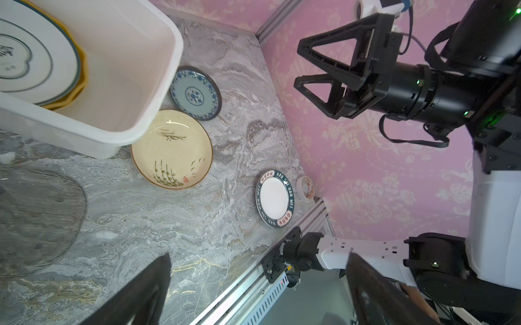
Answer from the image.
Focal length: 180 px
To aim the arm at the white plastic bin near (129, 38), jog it 23.4 centimetres left and 12.3 centimetres up.
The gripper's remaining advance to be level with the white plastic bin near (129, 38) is 33.6 centimetres.
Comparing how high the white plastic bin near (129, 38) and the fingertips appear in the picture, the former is higher.
